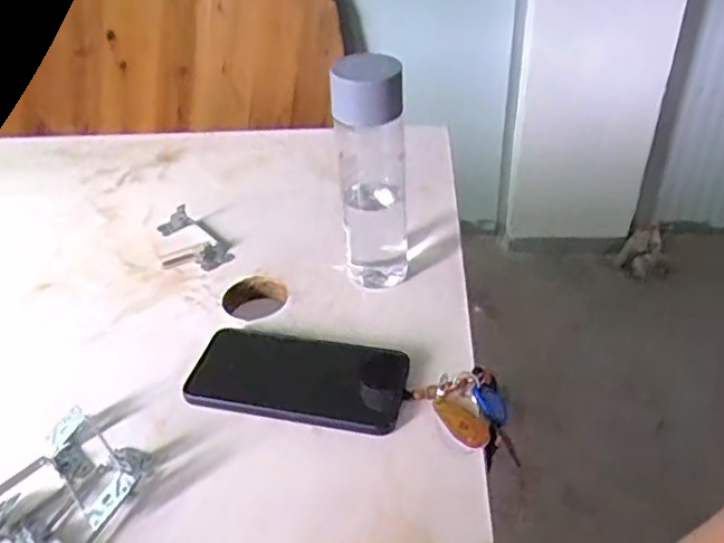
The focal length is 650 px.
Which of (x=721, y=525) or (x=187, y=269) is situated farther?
(x=187, y=269)

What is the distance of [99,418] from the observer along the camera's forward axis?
0.49 m

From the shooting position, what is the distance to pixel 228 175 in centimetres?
72.7

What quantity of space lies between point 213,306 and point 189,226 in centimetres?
13.4

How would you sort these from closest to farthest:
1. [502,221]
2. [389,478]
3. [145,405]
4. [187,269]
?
[389,478]
[145,405]
[187,269]
[502,221]

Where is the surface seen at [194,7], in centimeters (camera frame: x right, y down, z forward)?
(-36.6, -57.9, 142.8)

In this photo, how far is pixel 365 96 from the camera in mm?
483

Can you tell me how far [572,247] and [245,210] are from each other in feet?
3.34

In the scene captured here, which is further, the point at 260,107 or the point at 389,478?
the point at 260,107

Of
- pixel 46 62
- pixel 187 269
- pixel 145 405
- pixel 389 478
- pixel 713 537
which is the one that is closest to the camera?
pixel 713 537

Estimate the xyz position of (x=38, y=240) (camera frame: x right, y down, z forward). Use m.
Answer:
(-0.344, -0.033, 0.693)

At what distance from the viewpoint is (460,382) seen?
487mm

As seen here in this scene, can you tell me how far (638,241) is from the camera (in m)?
1.54

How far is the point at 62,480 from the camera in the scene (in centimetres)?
44.9

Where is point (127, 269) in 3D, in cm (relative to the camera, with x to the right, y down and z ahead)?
(-22.8, -0.2, 63.5)

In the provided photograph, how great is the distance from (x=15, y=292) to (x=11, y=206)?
15.9 centimetres

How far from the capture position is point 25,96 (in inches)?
59.19

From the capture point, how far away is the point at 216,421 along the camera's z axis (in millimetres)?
489

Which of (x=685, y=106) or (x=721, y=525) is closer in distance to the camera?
(x=721, y=525)

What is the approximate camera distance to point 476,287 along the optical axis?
155.5 cm

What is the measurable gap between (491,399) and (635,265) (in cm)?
121.7

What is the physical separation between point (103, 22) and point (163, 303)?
1.05 m

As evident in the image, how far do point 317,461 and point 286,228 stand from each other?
28.3 cm
